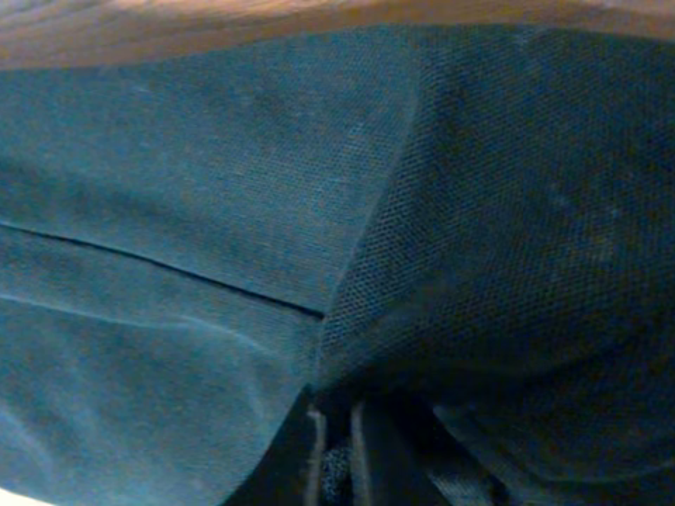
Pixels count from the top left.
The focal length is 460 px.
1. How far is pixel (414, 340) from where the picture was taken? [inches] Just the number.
3.5
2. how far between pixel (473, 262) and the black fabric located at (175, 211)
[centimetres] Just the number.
9.6
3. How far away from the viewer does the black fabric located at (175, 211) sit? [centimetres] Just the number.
14.4
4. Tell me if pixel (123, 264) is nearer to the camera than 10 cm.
nope
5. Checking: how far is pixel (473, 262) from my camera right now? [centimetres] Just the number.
9.1
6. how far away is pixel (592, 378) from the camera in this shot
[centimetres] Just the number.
8.9
